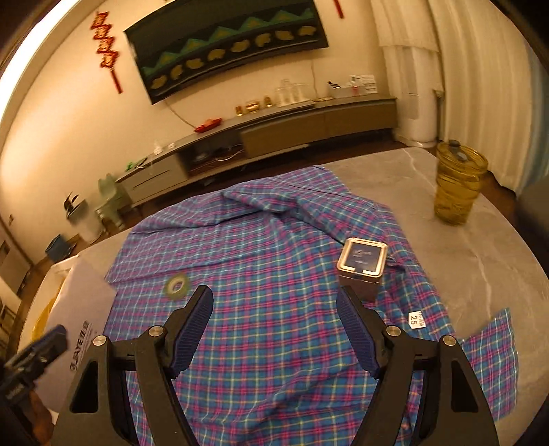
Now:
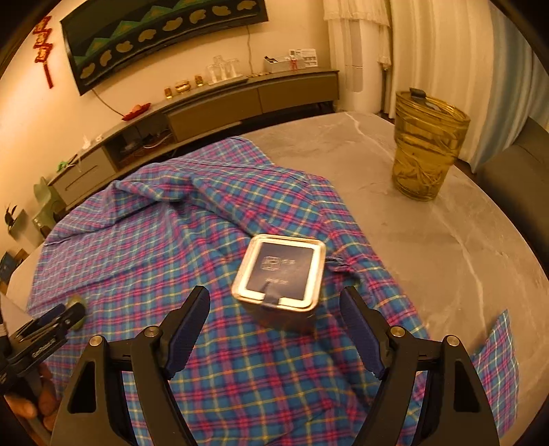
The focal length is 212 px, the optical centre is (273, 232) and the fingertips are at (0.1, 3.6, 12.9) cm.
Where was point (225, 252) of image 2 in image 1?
[320, 250]
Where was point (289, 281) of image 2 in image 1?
[368, 263]
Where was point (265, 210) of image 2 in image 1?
[347, 225]
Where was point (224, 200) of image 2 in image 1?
[321, 216]
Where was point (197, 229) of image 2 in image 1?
[298, 234]
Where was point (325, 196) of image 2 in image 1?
[387, 219]
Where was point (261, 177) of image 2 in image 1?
[344, 202]
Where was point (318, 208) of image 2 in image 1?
[382, 226]
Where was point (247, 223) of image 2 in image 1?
[336, 232]
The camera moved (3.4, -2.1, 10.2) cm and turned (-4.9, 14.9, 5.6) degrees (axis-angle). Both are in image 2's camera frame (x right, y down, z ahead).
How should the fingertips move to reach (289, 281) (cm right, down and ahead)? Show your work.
In image 1: (368, 263)
Lens distortion: small
With the camera's turn undone = (368, 263) rotated by (4.9, -14.9, -5.6) degrees = (309, 237)
Disparity in y = 237 - 281 = -44 px
Pixels from centre = 237 - 232 = 5 px
Depth = (focal length * move down - pixels from centre * move ahead) / disparity = (212 * (-2.1) - 5 * 10.2) / (-44) = (-445.2 - 51) / (-44) = -496.2 / (-44) = 11.3 cm
Right of the camera = (x - centre x) * depth / focal length = (289 - 273) * 11.3 / 212 = 0.9 cm
Down from the camera = (y - centre y) * depth / focal length = (281 - 232) * 11.3 / 212 = 2.6 cm
From the fingertips = (right, down, depth) - fingertips = (0.9, 2.6, 11.3) - (0.1, 3.6, 12.9) = (0.8, -1.0, -1.6) cm
Between the fingers? maybe
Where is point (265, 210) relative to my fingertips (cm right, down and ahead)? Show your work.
In image 1: (347, 225)
Lens distortion: too large to triangulate
Depth ~ 20.2 cm
Right of the camera = (x - centre x) * depth / focal length = (265 - 273) * 20.2 / 212 = -0.8 cm
Down from the camera = (y - centre y) * depth / focal length = (210 - 232) * 20.2 / 212 = -2.1 cm
From the fingertips = (right, down, depth) - fingertips = (-0.8, -2.1, 20.2) - (0.1, 3.6, 12.9) = (-0.9, -5.7, 7.3) cm
Between the fingers? no
